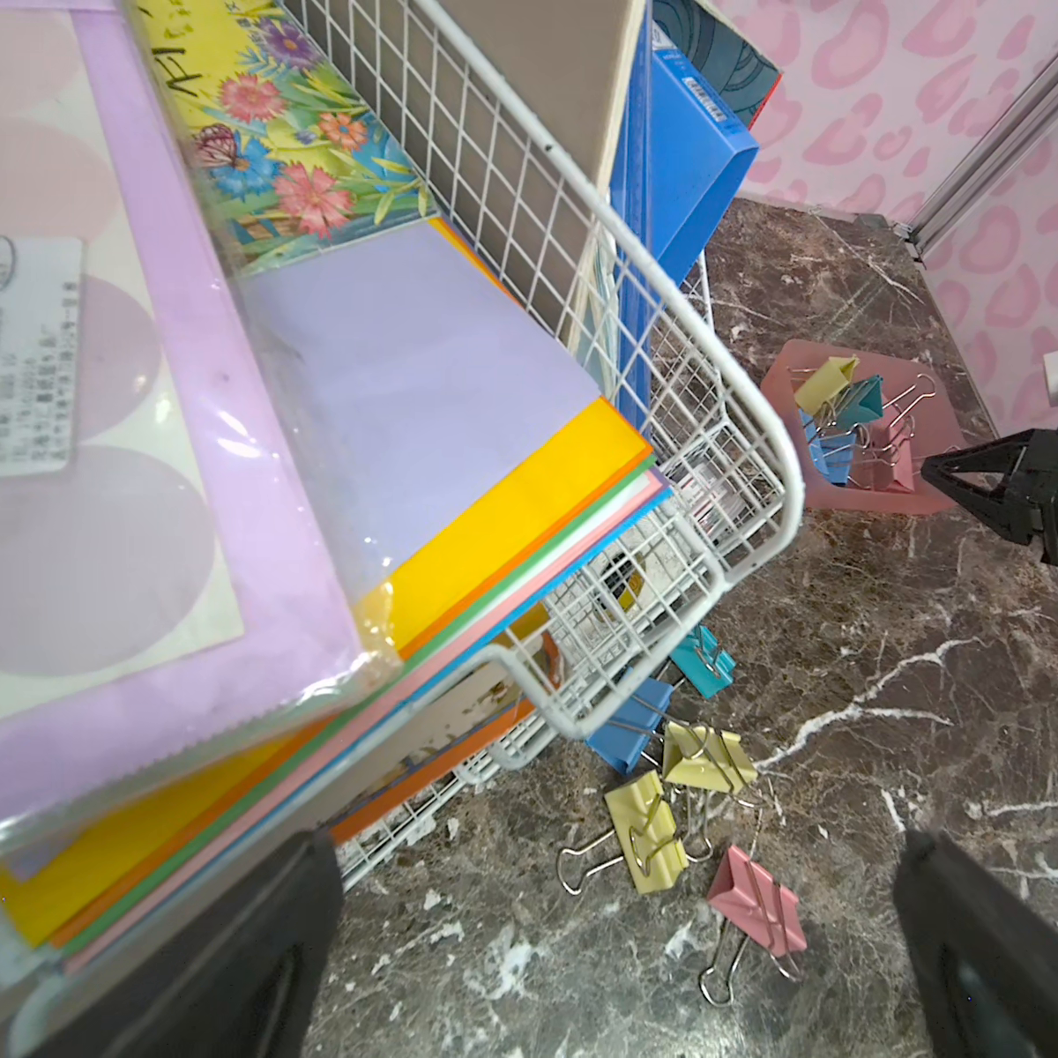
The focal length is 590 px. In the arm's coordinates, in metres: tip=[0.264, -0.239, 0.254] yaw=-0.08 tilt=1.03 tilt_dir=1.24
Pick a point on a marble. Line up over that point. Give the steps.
Marble: pixel (921, 703)
Going straight down, the gripper lands at: (434, 874)
Offset right in the picture ≈ 0.339 m
Offset up in the picture ≈ 0.105 m
Picture right, in the arm's axes = (cos(yaw), sin(yaw)) = (cos(-0.08), sin(-0.08)) = (0.997, -0.080)
Picture up, in the arm's axes = (-sin(yaw), cos(yaw)) = (0.080, 0.997)
Move = offset right × picture right + offset up × picture up = 0.339 × (0.997, -0.080) + 0.105 × (0.080, 0.997) = (0.346, 0.078) m
New position = tip + move = (0.264, -0.239) + (0.346, 0.078) = (0.610, -0.161) m
Length of the move = √(0.346² + 0.078²) = 0.355 m
Lined up to begin with (within 0.02 m)? 0.355 ≥ 0.02, so no
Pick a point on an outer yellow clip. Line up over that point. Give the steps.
Outer yellow clip: pixel (639, 809)
Going straight down, the gripper lands at: (434, 874)
Offset right in the picture ≈ 0.099 m
Offset up in the picture ≈ 0.028 m
Picture right, in the arm's axes = (cos(yaw), sin(yaw)) = (cos(-0.08), sin(-0.08)) = (0.997, -0.080)
Picture up, in the arm's axes = (-sin(yaw), cos(yaw)) = (0.080, 0.997)
Move = offset right × picture right + offset up × picture up = 0.099 × (0.997, -0.080) + 0.028 × (0.080, 0.997) = (0.101, 0.020) m
New position = tip + move = (0.264, -0.239) + (0.101, 0.020) = (0.365, -0.219) m
Length of the move = √(0.101² + 0.020²) = 0.103 m
Lined up to begin with (within 0.02 m)? 0.103 ≥ 0.02, so no
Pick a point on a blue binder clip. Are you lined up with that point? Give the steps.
Blue binder clip: pixel (704, 663)
Going straight down, the gripper lands at: (434, 874)
Offset right in the picture ≈ 0.134 m
Offset up in the picture ≈ 0.102 m
Picture right, in the arm's axes = (cos(yaw), sin(yaw)) = (cos(-0.08), sin(-0.08)) = (0.997, -0.080)
Picture up, in the arm's axes = (-sin(yaw), cos(yaw)) = (0.080, 0.997)
Move = offset right × picture right + offset up × picture up = 0.134 × (0.997, -0.080) + 0.102 × (0.080, 0.997) = (0.142, 0.091) m
New position = tip + move = (0.264, -0.239) + (0.142, 0.091) = (0.406, -0.148) m
Length of the move = √(0.142² + 0.091²) = 0.169 m
Lined up (within 0.02 m)? 0.169 ≥ 0.02, so no
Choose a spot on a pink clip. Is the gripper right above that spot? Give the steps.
Pink clip: pixel (745, 894)
Going straight down, the gripper lands at: (434, 874)
Offset right in the picture ≈ 0.163 m
Offset up in the picture ≈ -0.009 m
Picture right, in the arm's axes = (cos(yaw), sin(yaw)) = (cos(-0.08), sin(-0.08)) = (0.997, -0.080)
Picture up, in the arm's axes = (-sin(yaw), cos(yaw)) = (0.080, 0.997)
Move = offset right × picture right + offset up × picture up = 0.163 × (0.997, -0.080) + (-0.009) × (0.080, 0.997) = (0.162, -0.022) m
New position = tip + move = (0.264, -0.239) + (0.162, -0.022) = (0.426, -0.261) m
Length of the move = √(0.162² + (-0.022)²) = 0.163 m
Lined up (within 0.02 m)? 0.163 ≥ 0.02, so no
